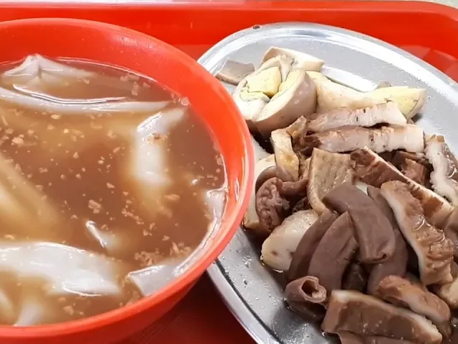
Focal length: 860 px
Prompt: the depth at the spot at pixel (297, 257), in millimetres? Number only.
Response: 385

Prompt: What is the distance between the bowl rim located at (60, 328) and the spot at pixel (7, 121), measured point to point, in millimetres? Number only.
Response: 127

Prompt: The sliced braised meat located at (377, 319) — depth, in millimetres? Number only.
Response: 367

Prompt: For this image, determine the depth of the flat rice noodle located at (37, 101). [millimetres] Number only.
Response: 387

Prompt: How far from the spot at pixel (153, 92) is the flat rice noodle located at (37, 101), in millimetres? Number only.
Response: 52

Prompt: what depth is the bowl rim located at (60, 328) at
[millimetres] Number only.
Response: 286

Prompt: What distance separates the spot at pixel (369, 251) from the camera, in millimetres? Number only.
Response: 372

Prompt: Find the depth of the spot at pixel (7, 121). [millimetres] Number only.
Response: 382

